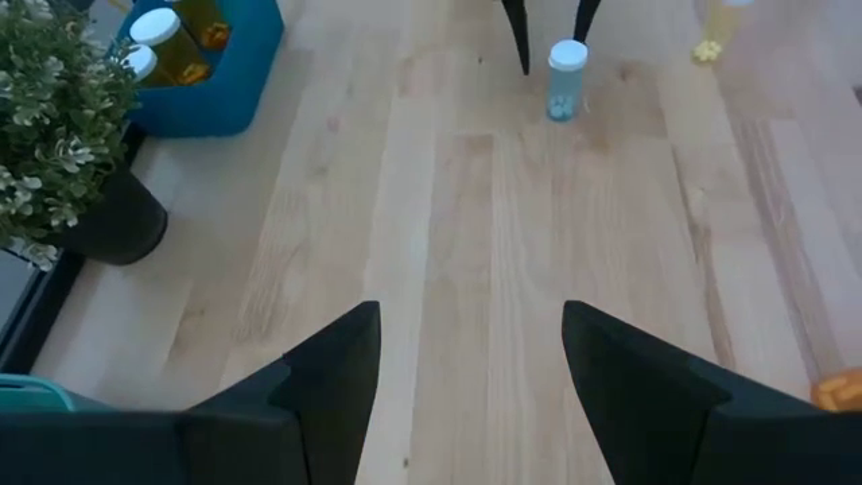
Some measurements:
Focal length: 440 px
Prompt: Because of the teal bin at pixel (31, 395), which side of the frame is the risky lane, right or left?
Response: Left.

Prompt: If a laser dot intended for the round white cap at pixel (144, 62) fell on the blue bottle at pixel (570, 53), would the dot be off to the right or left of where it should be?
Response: Right.

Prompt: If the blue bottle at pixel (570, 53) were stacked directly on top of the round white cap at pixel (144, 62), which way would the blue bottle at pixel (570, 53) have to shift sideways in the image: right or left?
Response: Left.

